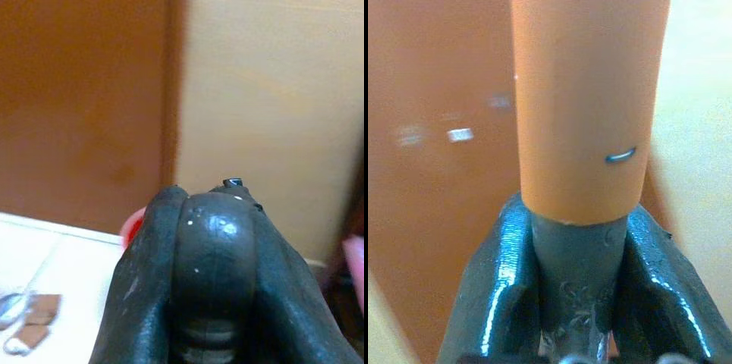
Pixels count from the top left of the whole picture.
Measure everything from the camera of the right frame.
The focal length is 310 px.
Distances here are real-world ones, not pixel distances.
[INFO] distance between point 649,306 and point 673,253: 12 mm
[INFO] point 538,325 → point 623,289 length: 21 mm
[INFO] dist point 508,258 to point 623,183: 27 mm
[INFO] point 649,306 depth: 61 mm
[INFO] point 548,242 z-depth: 63 mm
